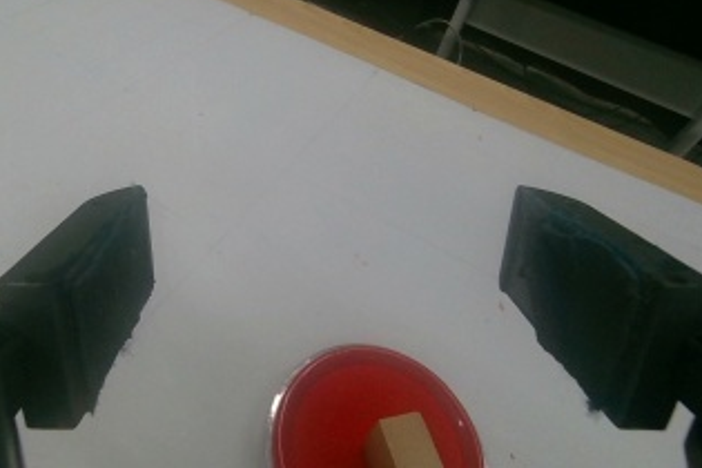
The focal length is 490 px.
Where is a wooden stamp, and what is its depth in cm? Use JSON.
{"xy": [400, 442], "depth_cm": 14.7}
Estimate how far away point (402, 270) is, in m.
0.245
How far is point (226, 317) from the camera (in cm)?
21.1
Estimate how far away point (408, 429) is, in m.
0.151
